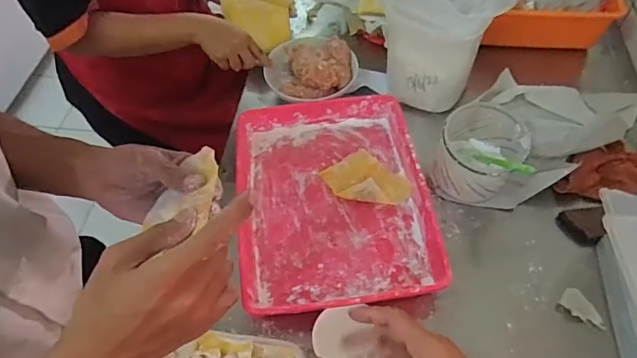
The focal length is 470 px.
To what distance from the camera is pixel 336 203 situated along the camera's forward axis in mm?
735

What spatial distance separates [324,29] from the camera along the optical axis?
1000 mm

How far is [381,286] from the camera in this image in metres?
0.65

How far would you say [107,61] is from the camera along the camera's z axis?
0.92 meters

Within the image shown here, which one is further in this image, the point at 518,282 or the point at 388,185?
the point at 388,185

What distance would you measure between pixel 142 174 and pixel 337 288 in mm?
327

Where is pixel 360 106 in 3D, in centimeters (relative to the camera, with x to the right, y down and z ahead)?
(7.4, -12.7, 81.5)

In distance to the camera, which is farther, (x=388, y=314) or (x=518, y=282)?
(x=518, y=282)

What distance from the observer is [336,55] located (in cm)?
84.9

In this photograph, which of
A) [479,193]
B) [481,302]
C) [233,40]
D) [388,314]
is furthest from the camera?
[233,40]

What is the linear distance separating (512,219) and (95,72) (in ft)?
2.67

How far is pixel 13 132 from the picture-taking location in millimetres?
483

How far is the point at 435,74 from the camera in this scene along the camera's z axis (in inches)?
30.71

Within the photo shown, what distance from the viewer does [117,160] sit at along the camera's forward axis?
1.461ft

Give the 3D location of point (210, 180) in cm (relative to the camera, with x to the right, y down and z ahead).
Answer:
(-9.5, 0.1, 41.2)

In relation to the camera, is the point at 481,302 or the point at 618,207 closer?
the point at 618,207

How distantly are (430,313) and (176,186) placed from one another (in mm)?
389

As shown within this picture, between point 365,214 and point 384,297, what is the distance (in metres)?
0.16

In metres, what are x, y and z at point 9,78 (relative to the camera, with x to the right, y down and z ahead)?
(-1.245, -0.406, 1.873)

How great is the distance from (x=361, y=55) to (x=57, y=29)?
22.12 inches

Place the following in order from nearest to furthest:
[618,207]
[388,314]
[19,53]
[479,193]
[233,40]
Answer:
[388,314] < [618,207] < [479,193] < [233,40] < [19,53]

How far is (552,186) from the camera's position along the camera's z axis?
718 mm

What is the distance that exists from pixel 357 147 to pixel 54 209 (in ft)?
1.52
